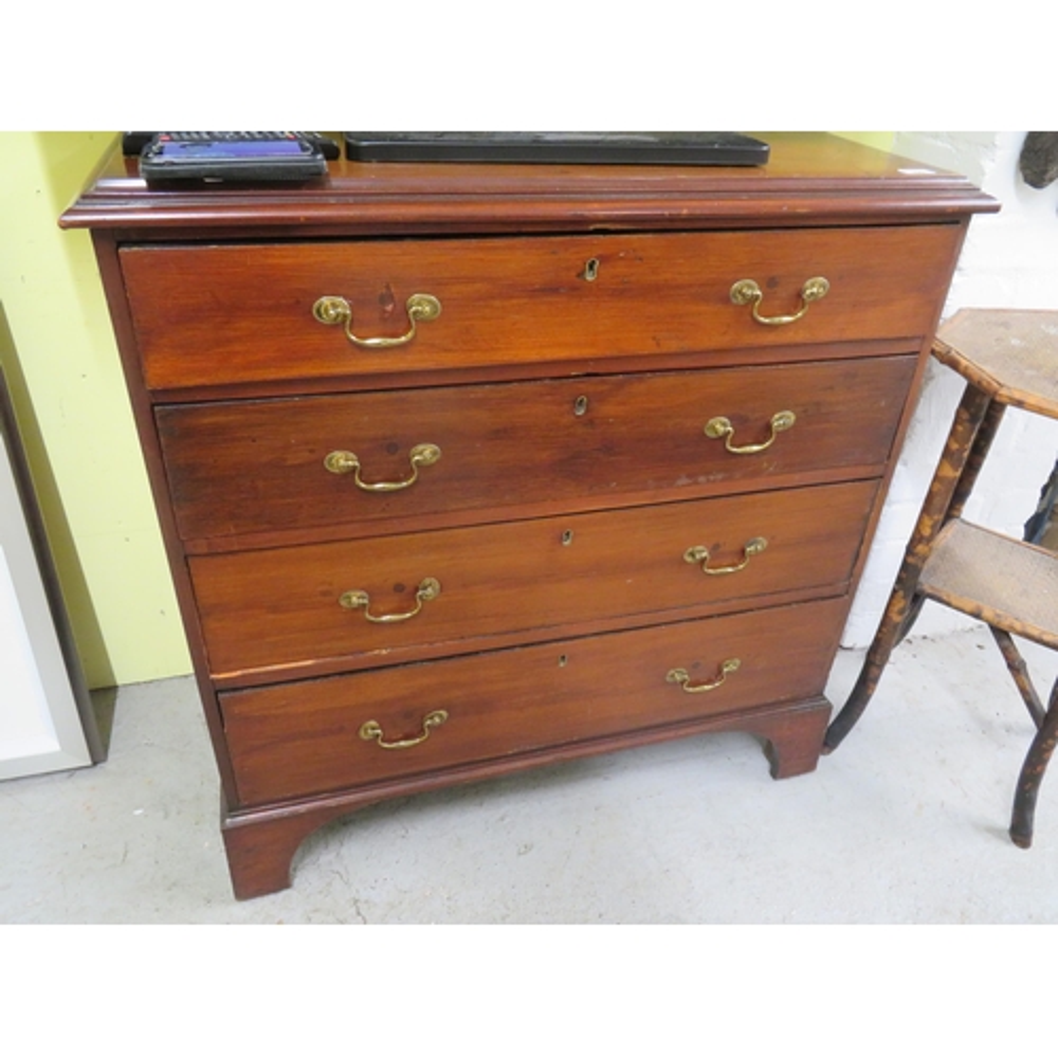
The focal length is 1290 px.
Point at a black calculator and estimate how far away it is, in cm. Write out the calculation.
Pixel: (231, 157)
Edges: (140, 157), (324, 157)
Apparent size = 324 - 140 = 184 px
Physical size ≈ 17.7 cm
Depth = focal length × physical size / apparent size = 1290 × 17.7 / 184 = 124.1 cm
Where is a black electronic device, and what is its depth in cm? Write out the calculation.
Pixel: (561, 149)
Edges: (345, 144), (769, 149)
Apparent size = √((769 - 345)² + (149 - 144)²) = 424 px
Physical size ≈ 45.5 cm
Depth = focal length × physical size / apparent size = 1290 × 45.5 / 424 = 138.4 cm
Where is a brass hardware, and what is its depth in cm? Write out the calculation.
Pixel: (345, 318)
Edges: (316, 318), (439, 314)
Apparent size = √((439 - 316)² + (318 - 314)²) = 123 px
Physical size ≈ 12.1 cm
Depth = focal length × physical size / apparent size = 1290 × 12.1 / 123 = 126.9 cm
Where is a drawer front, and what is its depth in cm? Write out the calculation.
Pixel: (521, 301)
Edges: (134, 320), (946, 276)
Apparent size = √((946 - 134)² + (320 - 276)²) = 813 px
Physical size ≈ 83.6 cm
Depth = focal length × physical size / apparent size = 1290 × 83.6 / 813 = 132.6 cm
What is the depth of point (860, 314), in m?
1.456
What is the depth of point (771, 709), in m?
1.806
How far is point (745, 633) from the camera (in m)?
1.697
